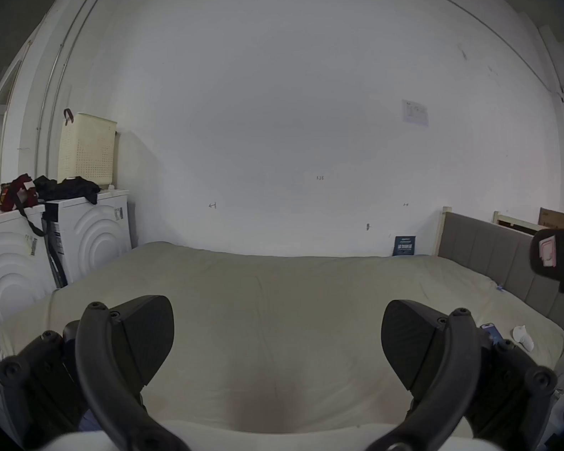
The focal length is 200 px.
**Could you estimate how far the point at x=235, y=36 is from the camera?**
approximately 93.7 cm

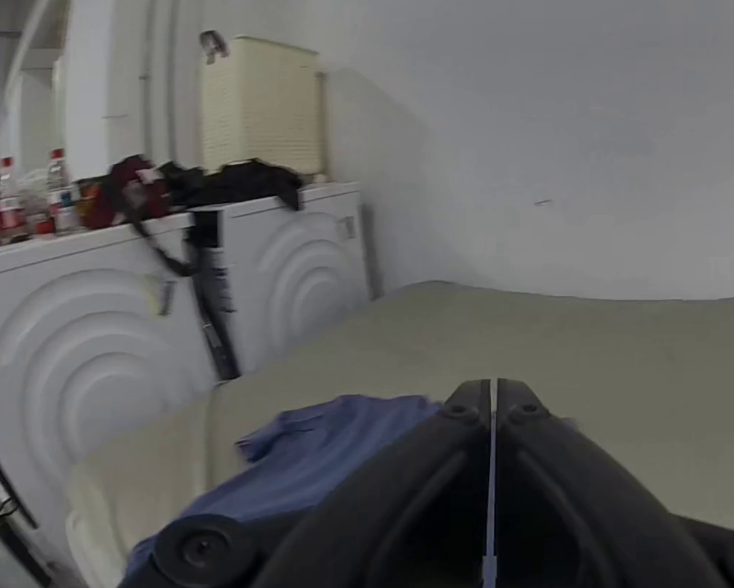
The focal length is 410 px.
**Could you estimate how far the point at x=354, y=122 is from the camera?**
approximately 142.4 cm

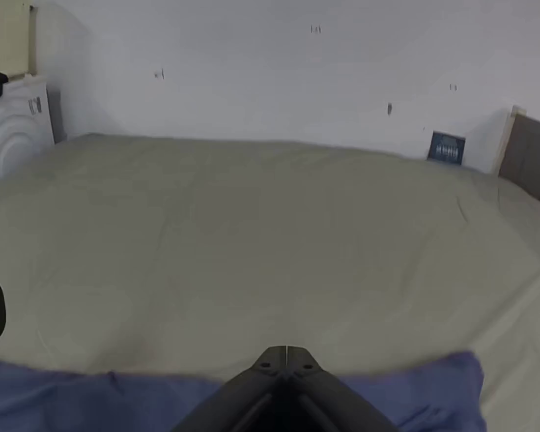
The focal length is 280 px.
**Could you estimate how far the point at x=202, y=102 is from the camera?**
approximately 110.8 cm

